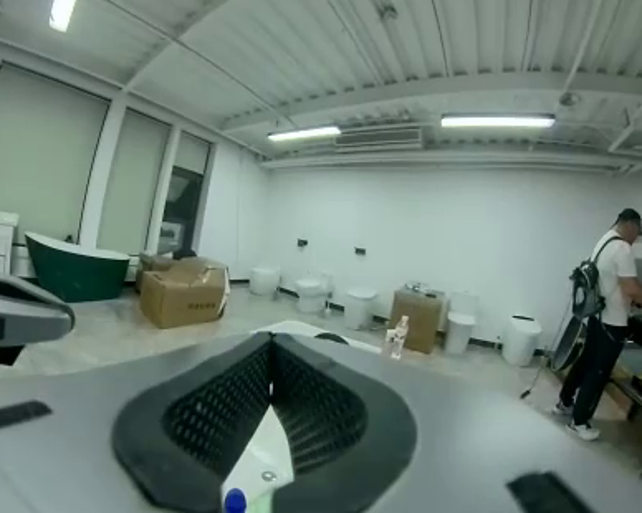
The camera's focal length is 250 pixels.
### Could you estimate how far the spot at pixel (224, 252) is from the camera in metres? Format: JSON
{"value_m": 4.3}

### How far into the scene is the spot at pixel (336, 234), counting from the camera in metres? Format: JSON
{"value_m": 4.3}

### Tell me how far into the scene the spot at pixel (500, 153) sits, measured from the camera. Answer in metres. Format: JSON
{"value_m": 2.8}

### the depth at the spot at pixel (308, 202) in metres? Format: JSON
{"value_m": 4.5}

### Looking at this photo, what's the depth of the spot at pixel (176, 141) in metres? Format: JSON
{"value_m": 3.2}

